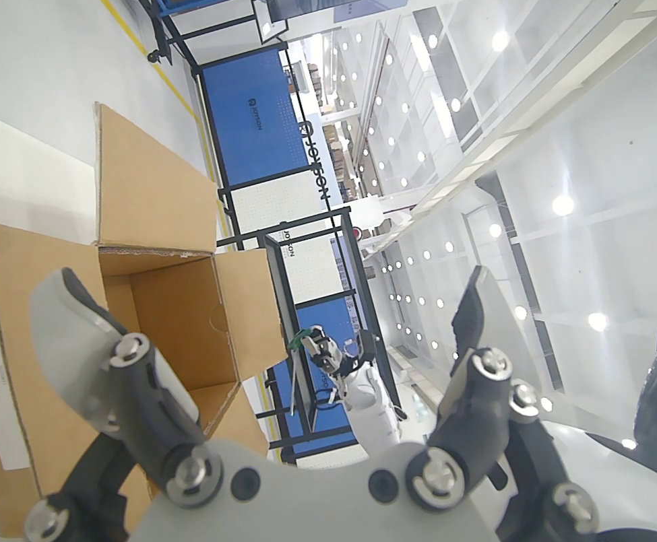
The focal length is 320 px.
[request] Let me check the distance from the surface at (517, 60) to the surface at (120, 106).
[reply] 4.66 meters
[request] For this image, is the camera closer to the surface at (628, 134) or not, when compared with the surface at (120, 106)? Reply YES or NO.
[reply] NO
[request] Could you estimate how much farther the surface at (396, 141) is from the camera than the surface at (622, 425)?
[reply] 1.84 meters
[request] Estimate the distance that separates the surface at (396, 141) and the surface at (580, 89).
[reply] 2.82 meters
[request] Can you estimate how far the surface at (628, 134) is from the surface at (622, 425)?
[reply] 3.69 meters
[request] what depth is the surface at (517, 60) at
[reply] 4.01 meters
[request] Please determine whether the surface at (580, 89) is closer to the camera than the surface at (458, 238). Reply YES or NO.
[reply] YES
